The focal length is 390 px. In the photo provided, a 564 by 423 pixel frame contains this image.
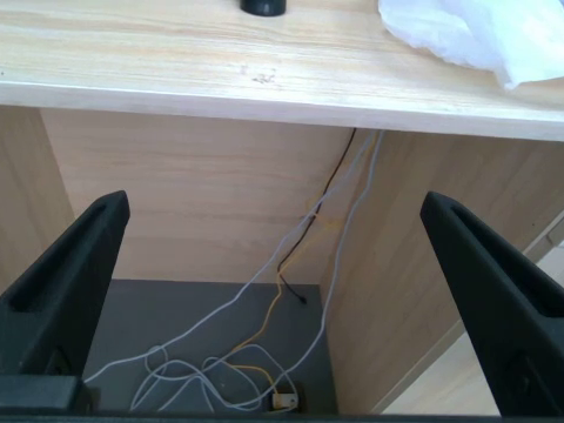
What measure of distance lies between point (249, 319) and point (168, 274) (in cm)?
29.6

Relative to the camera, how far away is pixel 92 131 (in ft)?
2.74

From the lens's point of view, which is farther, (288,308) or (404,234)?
(288,308)

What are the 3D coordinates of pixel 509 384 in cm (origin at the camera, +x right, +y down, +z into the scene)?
(5.3, 4.1, 9.5)

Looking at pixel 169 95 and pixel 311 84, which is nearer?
pixel 169 95

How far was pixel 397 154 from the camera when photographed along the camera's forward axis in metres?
0.81

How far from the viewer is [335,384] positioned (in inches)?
43.90

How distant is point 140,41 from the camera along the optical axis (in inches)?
12.99

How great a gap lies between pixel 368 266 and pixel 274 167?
12.65 inches

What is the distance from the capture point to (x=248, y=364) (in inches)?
43.91

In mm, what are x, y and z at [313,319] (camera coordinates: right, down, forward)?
(97, 340, 1236)

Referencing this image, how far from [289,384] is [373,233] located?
1.667 feet

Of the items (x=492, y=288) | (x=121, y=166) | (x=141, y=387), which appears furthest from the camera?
(x=141, y=387)

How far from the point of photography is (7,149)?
680 millimetres

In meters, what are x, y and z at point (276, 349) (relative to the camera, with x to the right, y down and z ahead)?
(-0.017, 0.411, 1.155)

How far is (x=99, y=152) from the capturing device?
34.39 inches

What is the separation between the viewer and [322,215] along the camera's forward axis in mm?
1074

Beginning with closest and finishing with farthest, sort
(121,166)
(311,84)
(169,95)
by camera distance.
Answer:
(169,95), (311,84), (121,166)

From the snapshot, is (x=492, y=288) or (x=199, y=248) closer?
(x=492, y=288)

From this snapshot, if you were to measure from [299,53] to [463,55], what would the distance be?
146 millimetres

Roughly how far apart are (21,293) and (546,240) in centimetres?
50.9

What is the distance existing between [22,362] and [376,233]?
86.6 cm

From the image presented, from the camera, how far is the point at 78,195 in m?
0.96
